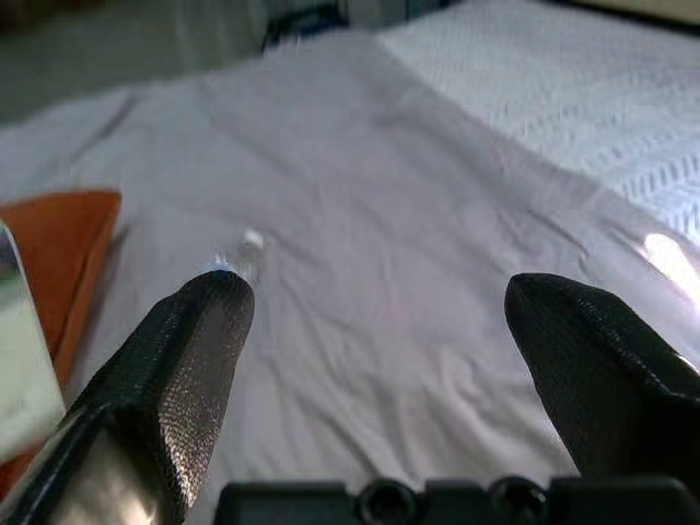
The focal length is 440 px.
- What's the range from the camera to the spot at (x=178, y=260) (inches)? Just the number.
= 23.1
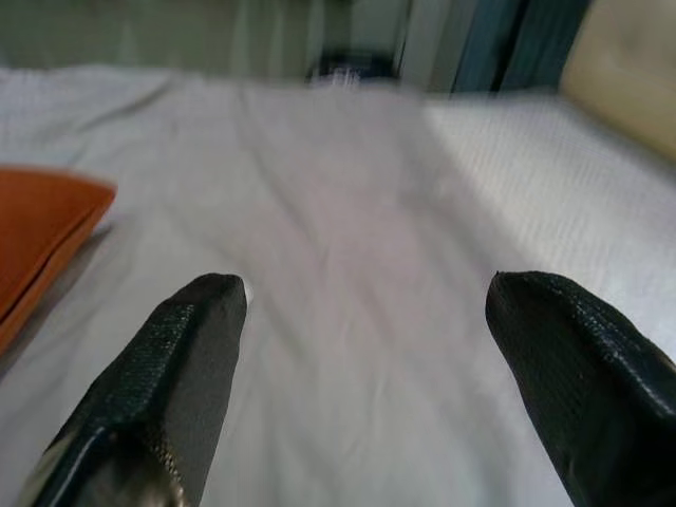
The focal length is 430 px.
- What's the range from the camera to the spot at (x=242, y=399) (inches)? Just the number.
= 15.7
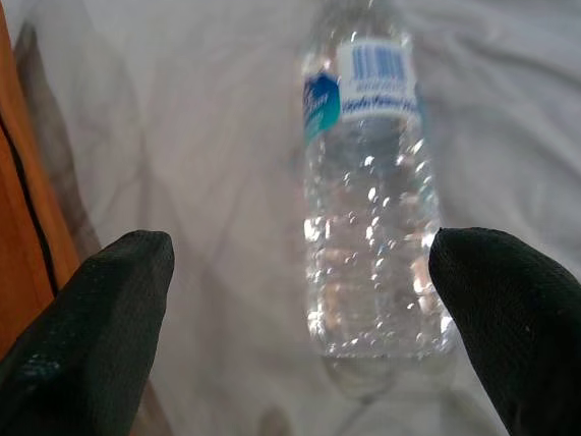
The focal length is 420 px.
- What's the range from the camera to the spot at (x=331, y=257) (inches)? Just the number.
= 8.0
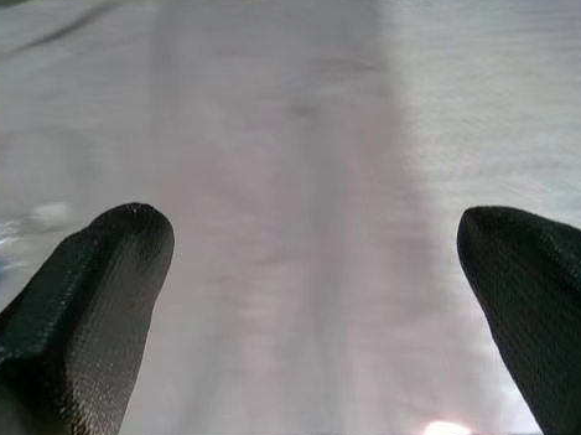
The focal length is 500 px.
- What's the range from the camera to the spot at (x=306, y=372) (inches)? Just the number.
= 15.1
